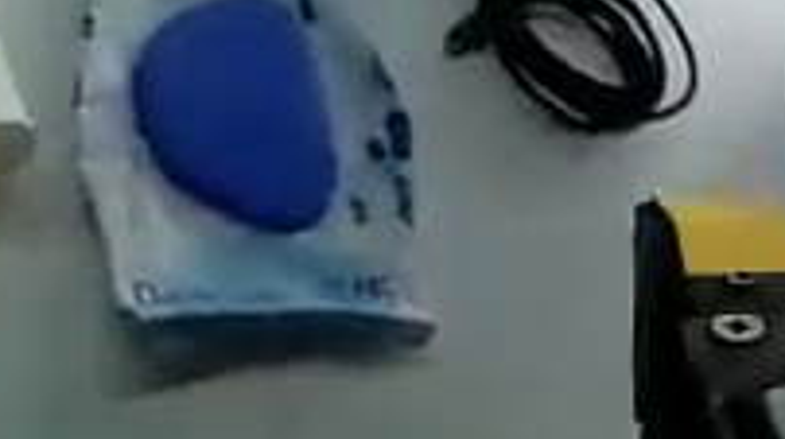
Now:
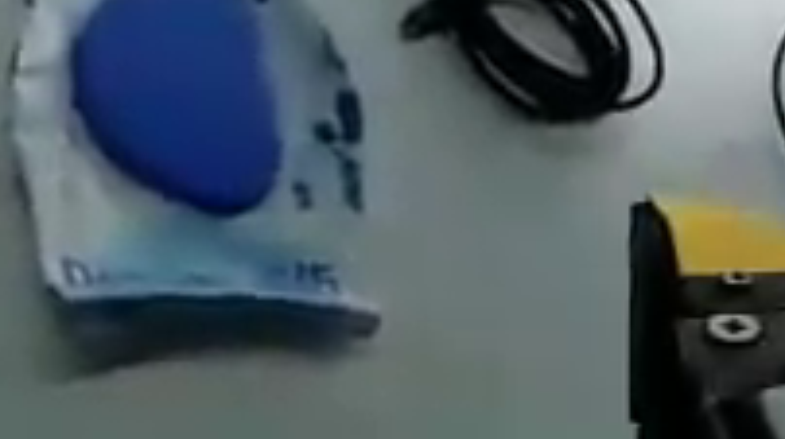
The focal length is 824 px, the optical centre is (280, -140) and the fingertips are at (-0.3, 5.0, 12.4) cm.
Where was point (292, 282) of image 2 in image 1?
[350, 295]
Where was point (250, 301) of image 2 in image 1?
[310, 314]
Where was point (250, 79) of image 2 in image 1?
[304, 101]
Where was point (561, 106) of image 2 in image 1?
[603, 117]
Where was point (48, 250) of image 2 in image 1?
[119, 273]
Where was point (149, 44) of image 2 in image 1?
[206, 70]
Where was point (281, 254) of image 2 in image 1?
[340, 269]
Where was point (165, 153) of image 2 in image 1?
[226, 175]
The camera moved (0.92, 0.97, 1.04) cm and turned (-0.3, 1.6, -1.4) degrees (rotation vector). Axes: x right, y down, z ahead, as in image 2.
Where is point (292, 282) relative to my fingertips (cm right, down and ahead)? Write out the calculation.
Match in image 1: (350, 295)
Lens distortion: too large to triangulate
Estimated depth ≈ 23.4 cm
Right of the camera ≈ 0.4 cm
Down from the camera ≈ 13.3 cm
Offset = (right, down, depth) - fingertips = (0.4, 13.3, 23.4) - (-0.3, 5.0, 12.4) = (0.7, 8.3, 11.0) cm
Would the fingertips close on that exact spot? no
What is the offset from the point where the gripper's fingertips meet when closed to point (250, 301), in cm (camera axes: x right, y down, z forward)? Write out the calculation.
Match in image 1: (310, 314)
Lens distortion: too large to triangulate
Estimated depth ≈ 21.9 cm
Right of the camera ≈ -0.9 cm
Down from the camera ≈ 13.1 cm
Offset = (right, down, depth) - fingertips = (-0.9, 13.1, 21.9) - (-0.3, 5.0, 12.4) = (-0.6, 8.1, 9.5) cm
Would the fingertips close on that exact spot? no
